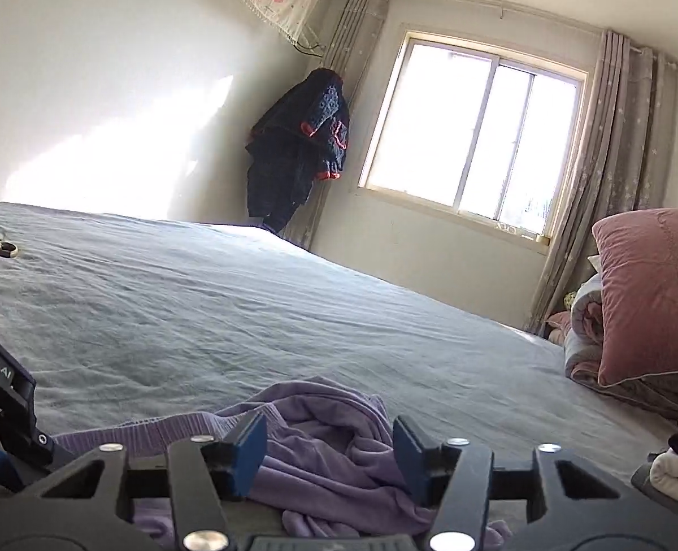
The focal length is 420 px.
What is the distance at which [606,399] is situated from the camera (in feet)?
2.78

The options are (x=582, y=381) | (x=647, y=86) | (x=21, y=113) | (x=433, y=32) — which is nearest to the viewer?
(x=582, y=381)

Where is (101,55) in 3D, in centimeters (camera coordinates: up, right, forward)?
(104.9, -107.0, 152.3)

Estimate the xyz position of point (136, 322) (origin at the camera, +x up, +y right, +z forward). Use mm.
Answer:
(-55, -252, 479)

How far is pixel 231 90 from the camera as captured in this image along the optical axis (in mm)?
2420

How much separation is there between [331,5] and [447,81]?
1.11 m

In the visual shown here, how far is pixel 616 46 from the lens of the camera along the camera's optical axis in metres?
2.11

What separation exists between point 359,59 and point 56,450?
3254 millimetres

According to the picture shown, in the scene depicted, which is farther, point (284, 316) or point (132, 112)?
point (132, 112)

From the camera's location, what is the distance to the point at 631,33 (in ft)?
6.62

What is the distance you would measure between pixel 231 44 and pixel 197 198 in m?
0.99

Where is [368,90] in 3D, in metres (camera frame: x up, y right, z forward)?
(1.399, 0.221, 2.948)

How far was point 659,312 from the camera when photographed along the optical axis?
2.456 ft

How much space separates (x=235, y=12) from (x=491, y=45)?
5.850ft

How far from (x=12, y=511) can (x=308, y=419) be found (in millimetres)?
305

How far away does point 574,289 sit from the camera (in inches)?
89.50

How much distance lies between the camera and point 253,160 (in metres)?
2.66

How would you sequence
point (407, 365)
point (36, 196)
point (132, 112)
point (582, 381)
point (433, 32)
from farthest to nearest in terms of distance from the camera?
point (433, 32) > point (132, 112) > point (36, 196) > point (582, 381) > point (407, 365)

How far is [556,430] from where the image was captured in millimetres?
544

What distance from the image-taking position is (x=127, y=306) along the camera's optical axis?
1.696 ft

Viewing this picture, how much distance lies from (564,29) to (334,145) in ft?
6.45

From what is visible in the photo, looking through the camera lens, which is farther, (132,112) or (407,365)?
(132,112)
